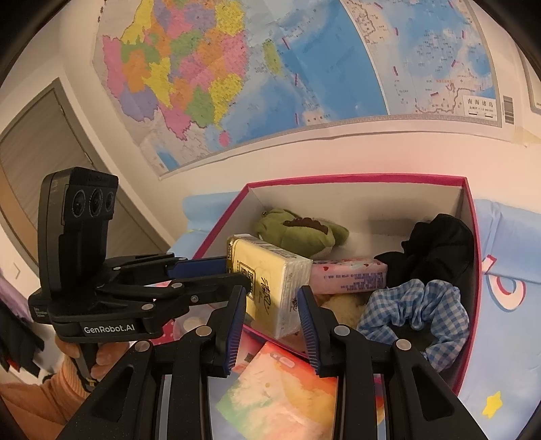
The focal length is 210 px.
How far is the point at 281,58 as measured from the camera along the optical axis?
17.2 centimetres

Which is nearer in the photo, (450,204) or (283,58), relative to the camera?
(450,204)

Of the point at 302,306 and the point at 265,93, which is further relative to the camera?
the point at 265,93

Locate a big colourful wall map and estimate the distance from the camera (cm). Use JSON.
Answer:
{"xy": [256, 78], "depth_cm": 21.0}

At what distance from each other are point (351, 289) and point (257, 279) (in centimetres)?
9.0

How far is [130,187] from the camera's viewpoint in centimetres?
116.3

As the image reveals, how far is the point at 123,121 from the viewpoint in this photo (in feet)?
1.692

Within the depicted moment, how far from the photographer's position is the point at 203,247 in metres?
0.256

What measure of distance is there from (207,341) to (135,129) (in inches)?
28.48

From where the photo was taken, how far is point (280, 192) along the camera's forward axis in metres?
0.278

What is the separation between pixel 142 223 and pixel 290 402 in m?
1.496

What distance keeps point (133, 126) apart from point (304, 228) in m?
0.671

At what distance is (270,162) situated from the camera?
32.7 centimetres

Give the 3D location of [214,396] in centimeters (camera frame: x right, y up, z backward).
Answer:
(-7.0, -19.6, -19.4)

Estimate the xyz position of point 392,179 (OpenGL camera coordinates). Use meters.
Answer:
(0.117, 0.056, -0.173)

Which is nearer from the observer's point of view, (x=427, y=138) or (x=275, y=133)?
(x=427, y=138)

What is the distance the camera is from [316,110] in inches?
8.26

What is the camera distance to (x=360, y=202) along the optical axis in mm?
219
